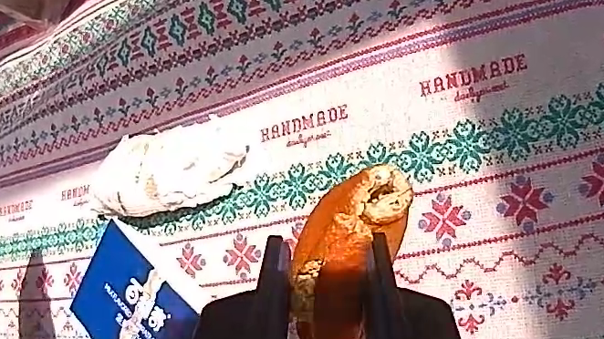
If you index the photo as a matrix with rows counted from the top, does the blue packet at (134,310) sit in an earlier row than the crumpled white wrapper?
A) no
B) yes
A
Suppose the image is cut in two down the middle and only the right piece is saved. Is the crumpled white wrapper in the saved piece?
A) no
B) yes
A
With a gradient filter shading the upper part of the frame, which of the blue packet at (134,310) or the crumpled white wrapper receives heavier shading?
A) the blue packet
B) the crumpled white wrapper
B
